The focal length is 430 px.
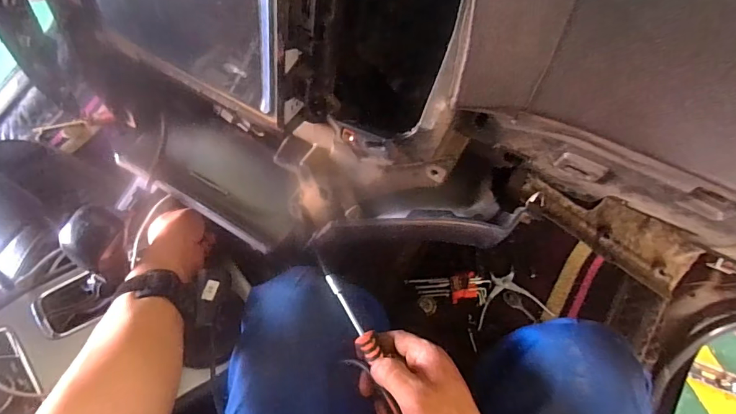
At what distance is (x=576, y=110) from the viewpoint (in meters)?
0.265

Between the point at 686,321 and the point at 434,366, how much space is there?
691 mm

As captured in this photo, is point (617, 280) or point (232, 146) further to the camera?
point (617, 280)

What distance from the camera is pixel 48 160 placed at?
90.1 cm

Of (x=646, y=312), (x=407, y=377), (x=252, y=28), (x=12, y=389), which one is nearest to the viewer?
(x=252, y=28)

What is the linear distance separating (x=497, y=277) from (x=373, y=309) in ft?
1.466

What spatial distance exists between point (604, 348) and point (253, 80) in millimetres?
381

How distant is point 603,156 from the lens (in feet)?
0.947

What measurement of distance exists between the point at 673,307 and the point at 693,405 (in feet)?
2.077

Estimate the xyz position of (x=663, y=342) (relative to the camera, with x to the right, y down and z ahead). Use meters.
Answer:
(0.571, 0.262, 0.830)

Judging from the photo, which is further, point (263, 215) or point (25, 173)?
point (25, 173)

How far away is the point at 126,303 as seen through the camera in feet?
1.312

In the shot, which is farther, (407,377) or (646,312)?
(646,312)

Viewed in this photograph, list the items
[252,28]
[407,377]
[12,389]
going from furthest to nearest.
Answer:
[12,389] > [407,377] > [252,28]

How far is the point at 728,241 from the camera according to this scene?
1.014 ft

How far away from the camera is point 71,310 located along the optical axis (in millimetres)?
491

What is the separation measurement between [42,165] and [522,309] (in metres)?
1.025

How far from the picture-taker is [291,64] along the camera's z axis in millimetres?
290

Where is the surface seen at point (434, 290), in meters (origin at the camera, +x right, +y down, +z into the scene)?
(0.131, 0.167, 0.853)

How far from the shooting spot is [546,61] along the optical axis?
0.826ft

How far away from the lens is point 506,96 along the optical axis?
0.872 ft

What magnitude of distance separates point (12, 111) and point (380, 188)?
3.240 ft

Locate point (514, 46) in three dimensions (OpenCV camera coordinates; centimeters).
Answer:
(8.4, -9.2, 24.5)
